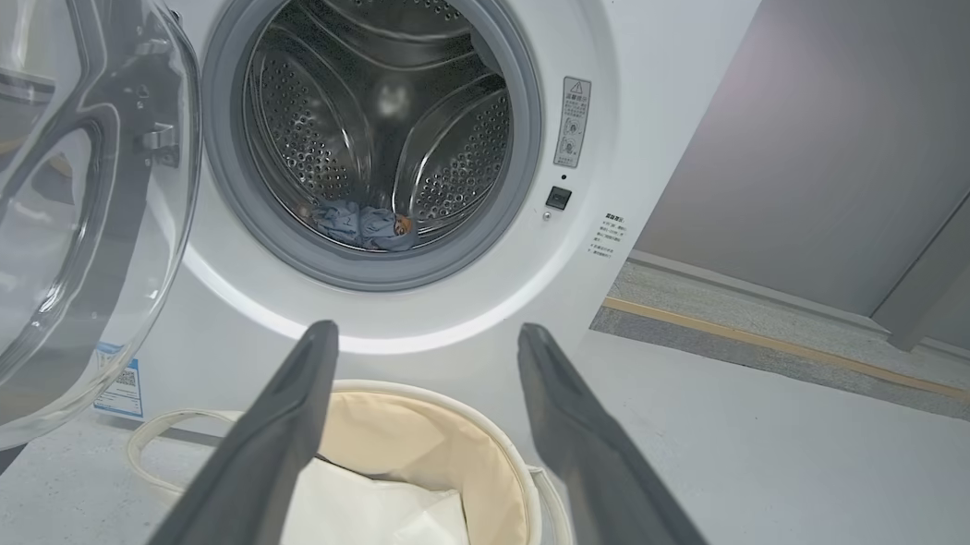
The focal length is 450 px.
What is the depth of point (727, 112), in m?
1.277
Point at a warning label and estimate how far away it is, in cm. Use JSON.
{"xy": [577, 87], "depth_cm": 43.0}
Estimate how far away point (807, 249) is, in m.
1.484
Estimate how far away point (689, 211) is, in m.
1.415
